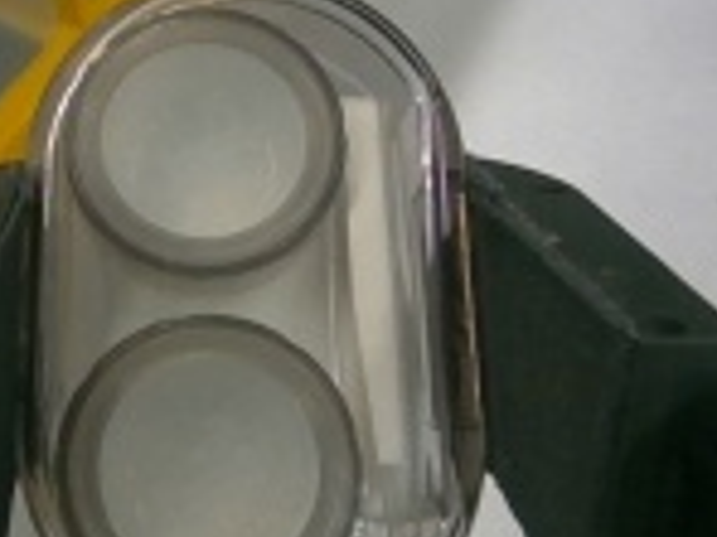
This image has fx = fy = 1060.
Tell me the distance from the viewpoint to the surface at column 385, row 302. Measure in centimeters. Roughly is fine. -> 9 cm or so.
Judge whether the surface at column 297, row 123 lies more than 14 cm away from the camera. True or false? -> false
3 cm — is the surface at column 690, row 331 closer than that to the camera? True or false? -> false
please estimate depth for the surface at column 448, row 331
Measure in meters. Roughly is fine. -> That's 0.09 m.
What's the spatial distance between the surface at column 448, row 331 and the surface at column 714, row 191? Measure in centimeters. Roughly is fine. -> Best guess: 22 cm.
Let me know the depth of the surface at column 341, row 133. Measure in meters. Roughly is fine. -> Around 0.09 m.
